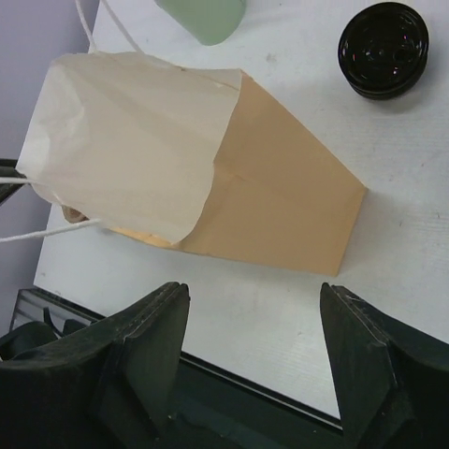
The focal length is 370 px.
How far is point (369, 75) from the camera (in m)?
0.39
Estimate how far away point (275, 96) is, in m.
0.51
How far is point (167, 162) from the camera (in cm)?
22.2
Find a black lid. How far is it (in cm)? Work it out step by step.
Position in the image: (383, 42)
Opposite edges: (339, 50), (427, 50)
Apparent size = 427 - 339 = 88 px
Actual size: about 8.7 cm
Distance = focal length * actual size / apparent size = 370 * 8.7 / 88 = 36.6 cm
